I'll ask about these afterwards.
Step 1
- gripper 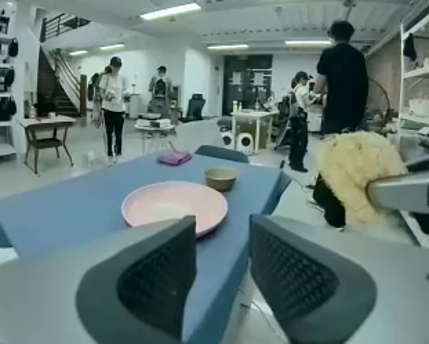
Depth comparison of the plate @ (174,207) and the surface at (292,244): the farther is the plate @ (174,207).
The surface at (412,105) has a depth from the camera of 134.2cm.
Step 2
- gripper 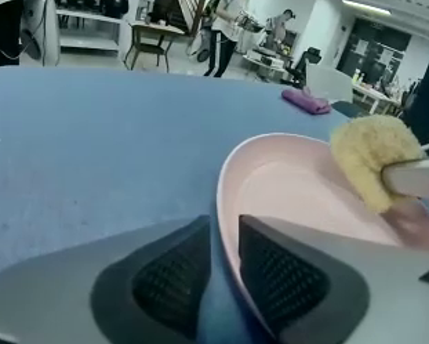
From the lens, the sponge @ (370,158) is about 17.8cm away.
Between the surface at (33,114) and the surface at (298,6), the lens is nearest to the surface at (33,114).
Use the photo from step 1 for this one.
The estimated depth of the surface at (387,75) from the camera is 307.8cm.
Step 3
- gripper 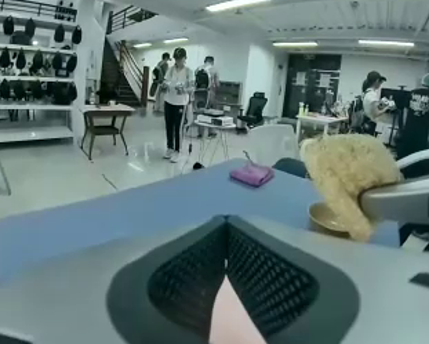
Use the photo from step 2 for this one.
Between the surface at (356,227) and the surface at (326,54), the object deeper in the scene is the surface at (326,54).
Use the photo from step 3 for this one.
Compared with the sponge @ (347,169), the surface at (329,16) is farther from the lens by 265.5cm.
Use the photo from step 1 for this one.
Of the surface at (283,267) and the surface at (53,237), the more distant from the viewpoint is the surface at (53,237).
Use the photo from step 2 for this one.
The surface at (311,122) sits 41.0cm from the camera.
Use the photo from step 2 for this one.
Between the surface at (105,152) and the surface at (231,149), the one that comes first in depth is the surface at (105,152).
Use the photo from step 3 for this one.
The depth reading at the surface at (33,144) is 251.7cm.
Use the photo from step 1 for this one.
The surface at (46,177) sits 220.3cm from the camera.
